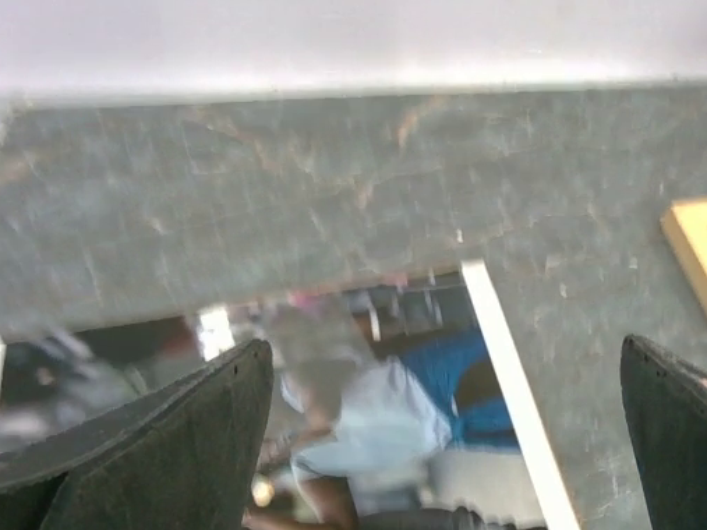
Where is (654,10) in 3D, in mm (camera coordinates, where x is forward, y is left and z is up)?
(480, -255, 217)

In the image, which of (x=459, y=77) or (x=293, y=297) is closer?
(x=293, y=297)

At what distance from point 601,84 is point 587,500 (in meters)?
0.359

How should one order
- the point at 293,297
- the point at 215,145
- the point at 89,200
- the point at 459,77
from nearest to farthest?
the point at 293,297
the point at 89,200
the point at 215,145
the point at 459,77

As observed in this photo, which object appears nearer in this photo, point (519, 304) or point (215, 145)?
point (519, 304)

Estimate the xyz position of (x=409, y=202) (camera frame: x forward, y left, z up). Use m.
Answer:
(0.427, -0.041, 0.044)

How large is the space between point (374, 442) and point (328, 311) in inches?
3.38

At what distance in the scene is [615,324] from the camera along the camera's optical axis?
1.209 ft

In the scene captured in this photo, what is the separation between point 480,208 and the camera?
42.4cm

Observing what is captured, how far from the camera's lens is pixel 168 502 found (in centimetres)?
9.8

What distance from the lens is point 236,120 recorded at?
0.473m

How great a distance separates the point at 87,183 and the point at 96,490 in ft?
1.294

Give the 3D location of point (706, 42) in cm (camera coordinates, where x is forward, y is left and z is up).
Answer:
(50.8, -32.1, 20.4)

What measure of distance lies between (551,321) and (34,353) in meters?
0.299

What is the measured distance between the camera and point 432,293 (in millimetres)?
379

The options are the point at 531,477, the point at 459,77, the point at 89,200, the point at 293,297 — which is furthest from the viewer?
the point at 459,77

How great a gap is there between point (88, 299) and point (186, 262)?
0.190 feet

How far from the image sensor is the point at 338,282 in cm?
38.9

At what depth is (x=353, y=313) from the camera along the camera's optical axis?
1.220ft

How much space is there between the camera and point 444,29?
484 millimetres

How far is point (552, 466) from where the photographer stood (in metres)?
0.315

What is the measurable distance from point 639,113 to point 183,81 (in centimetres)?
37.3

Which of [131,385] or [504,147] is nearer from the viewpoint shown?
[131,385]
